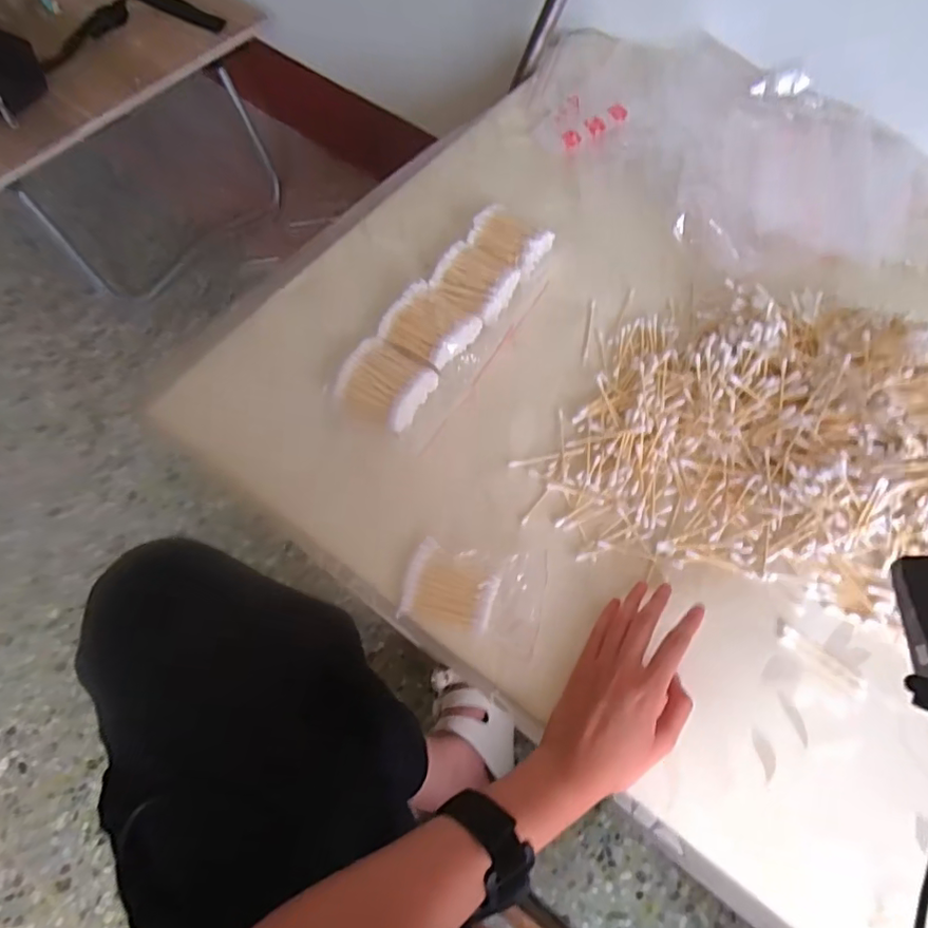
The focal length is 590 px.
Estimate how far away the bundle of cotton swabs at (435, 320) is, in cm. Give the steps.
Opposite edges: (394, 303), (463, 352)
Actual size ≈ 7.5 cm
Apparent size = √((463 - 394)² + (352 - 303)²) = 85 px
Distance from the camera = focal length × actual size / apparent size = 590 × 7.5 / 85 = 52.1 cm
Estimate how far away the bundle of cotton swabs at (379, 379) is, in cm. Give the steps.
Opposite edges: (347, 358), (426, 401)
Actual size ≈ 7.7 cm
Apparent size = √((426 - 347)² + (401 - 358)²) = 90 px
Distance from the camera = focal length × actual size / apparent size = 590 × 7.7 / 90 = 50.5 cm
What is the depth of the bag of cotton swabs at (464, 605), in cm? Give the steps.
Opposite edges: (403, 581), (542, 603)
Actual size ≈ 10.6 cm
Apparent size = √((542 - 403)² + (603 - 581)²) = 141 px
Distance from the camera = focal length × actual size / apparent size = 590 × 10.6 / 141 = 44.4 cm
